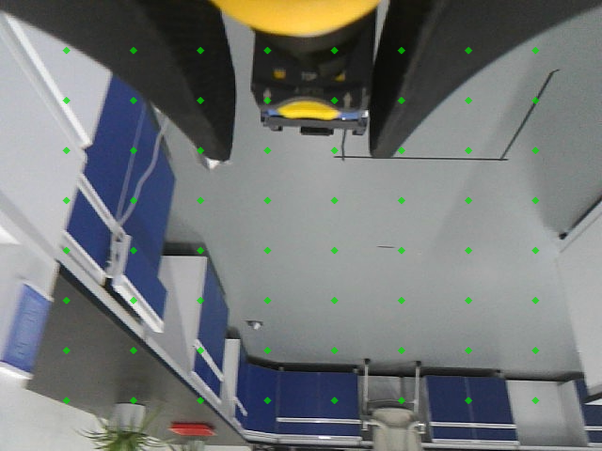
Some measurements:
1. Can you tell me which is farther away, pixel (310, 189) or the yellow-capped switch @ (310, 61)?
pixel (310, 189)
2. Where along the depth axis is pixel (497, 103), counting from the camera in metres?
around 1.5 m
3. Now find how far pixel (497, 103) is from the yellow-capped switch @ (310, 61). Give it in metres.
around 1.6 m
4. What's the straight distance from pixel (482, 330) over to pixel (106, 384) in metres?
around 2.8 m
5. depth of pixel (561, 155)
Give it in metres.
around 1.7 m
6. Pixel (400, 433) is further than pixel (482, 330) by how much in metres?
around 0.6 m
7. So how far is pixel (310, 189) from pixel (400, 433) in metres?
around 3.1 m
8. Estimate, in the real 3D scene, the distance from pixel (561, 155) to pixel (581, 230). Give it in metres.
around 0.5 m
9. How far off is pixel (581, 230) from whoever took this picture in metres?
around 2.1 m
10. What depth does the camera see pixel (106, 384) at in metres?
around 1.9 m
